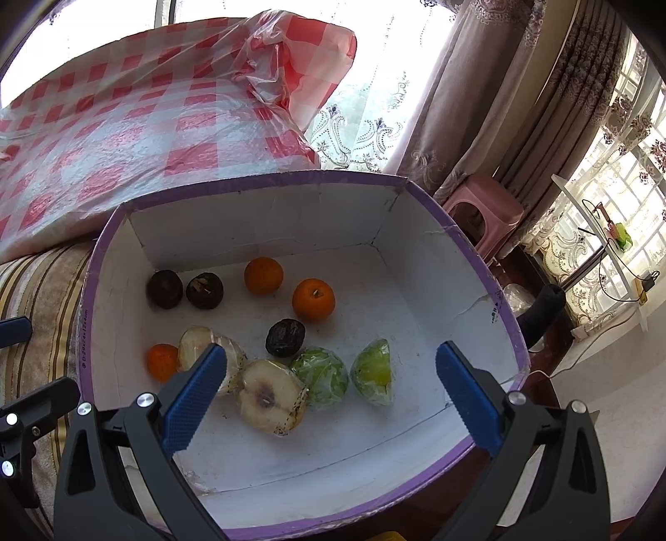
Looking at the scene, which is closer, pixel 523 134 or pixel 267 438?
pixel 267 438

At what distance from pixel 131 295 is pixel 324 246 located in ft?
0.76

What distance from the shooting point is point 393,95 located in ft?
2.70

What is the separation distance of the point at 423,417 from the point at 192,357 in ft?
0.77

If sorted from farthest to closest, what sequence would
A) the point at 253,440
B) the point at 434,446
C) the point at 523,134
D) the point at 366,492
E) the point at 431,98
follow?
the point at 523,134 → the point at 431,98 → the point at 253,440 → the point at 434,446 → the point at 366,492

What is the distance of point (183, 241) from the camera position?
0.23m

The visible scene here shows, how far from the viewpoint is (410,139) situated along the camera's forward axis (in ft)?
3.05

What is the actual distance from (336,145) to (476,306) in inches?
40.14

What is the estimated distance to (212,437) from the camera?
17.8 cm

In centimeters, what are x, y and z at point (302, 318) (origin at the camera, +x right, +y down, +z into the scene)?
(-3.0, 4.6, 26.0)

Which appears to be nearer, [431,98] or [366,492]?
[366,492]

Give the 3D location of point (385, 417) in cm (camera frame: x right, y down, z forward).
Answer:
(5.3, 14.3, 22.5)

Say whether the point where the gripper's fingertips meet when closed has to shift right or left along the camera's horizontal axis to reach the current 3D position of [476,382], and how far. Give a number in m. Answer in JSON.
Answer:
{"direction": "right", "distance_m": 0.049}

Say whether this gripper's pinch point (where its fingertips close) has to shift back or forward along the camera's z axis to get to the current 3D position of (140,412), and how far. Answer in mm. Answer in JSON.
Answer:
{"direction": "back", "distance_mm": 72}

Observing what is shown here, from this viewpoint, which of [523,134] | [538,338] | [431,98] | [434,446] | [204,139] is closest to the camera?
[434,446]

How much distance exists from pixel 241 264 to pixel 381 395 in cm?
20.8

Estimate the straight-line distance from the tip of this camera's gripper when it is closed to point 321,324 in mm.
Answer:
142

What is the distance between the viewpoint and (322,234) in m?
0.31

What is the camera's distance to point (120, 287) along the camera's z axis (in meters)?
0.16

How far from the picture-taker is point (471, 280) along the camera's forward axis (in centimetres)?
22.8

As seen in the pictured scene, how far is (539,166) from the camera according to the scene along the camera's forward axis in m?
0.88

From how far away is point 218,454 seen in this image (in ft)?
0.56

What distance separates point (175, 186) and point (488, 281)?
11.93 inches

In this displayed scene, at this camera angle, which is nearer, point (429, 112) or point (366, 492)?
point (366, 492)

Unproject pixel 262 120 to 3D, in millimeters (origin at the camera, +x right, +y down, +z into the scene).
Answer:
(-92, -204, 290)

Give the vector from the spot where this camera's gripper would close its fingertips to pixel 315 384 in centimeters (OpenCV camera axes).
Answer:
(-1.5, 5.7, 7.4)

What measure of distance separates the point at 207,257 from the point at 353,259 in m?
0.18
